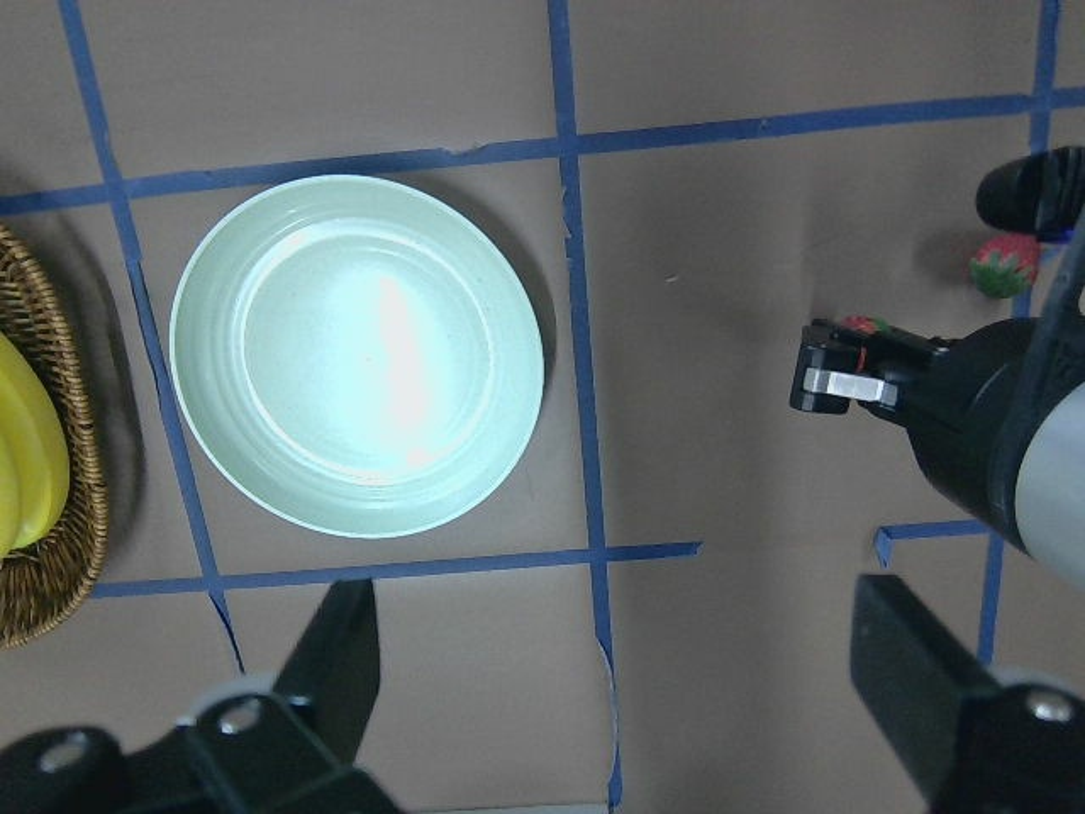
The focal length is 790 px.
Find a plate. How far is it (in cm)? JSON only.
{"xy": [356, 348], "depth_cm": 43.5}
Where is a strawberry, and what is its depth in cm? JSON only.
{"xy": [1004, 267], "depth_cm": 39.7}
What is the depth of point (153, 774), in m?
0.096
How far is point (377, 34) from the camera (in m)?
0.388
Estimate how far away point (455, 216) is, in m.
0.395
